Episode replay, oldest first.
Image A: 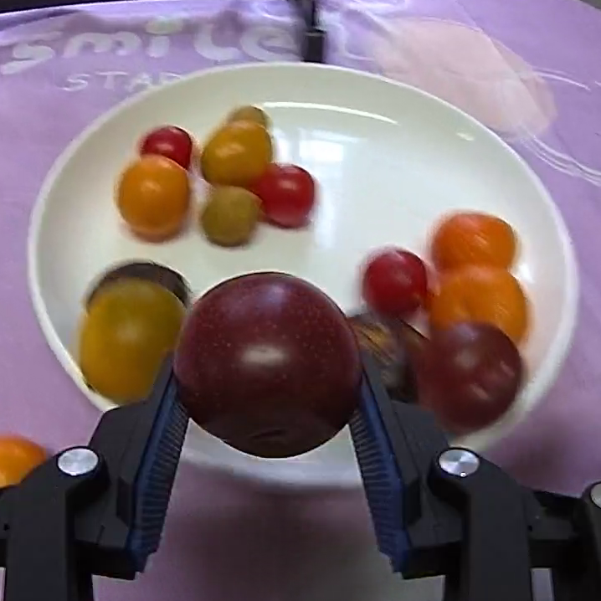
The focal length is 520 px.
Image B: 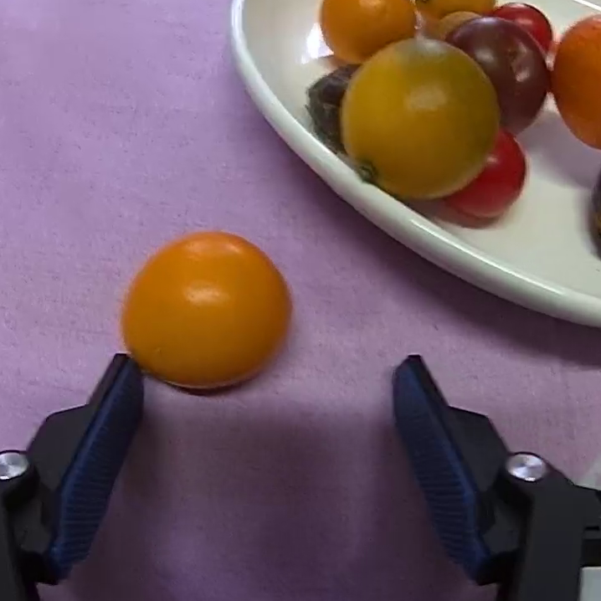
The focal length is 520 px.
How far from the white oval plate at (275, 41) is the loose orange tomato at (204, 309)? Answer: 120 mm.
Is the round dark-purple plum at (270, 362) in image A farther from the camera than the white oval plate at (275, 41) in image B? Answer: No.
